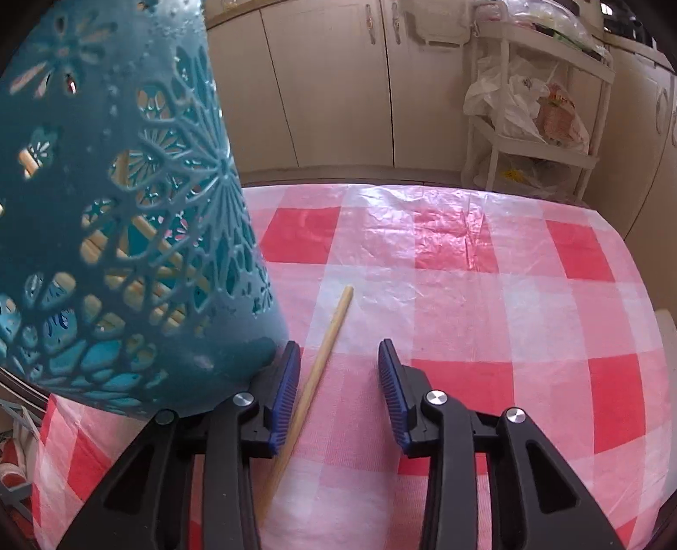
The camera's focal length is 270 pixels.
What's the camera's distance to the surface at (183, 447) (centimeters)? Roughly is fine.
6 centimeters
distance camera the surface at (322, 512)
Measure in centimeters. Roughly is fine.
8 centimeters
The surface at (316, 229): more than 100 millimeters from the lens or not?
yep
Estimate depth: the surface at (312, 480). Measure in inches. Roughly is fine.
4 inches
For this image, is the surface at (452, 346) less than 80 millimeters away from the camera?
nope
